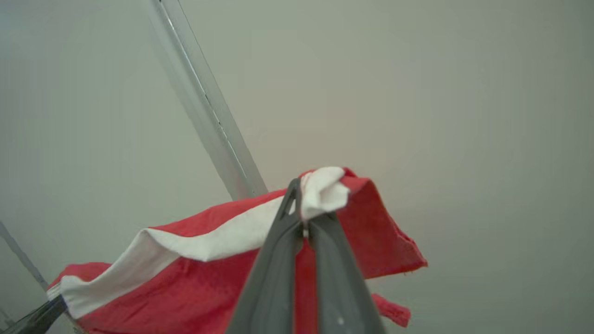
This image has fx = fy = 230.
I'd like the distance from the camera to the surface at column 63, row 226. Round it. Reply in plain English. I'd say 64cm.
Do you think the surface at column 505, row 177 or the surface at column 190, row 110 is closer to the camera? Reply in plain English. The surface at column 505, row 177 is the nearer one.
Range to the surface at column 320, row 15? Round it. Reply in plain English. It's roughly 30cm from the lens.
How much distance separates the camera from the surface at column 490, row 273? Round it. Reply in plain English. The camera is 33cm from the surface at column 490, row 273.
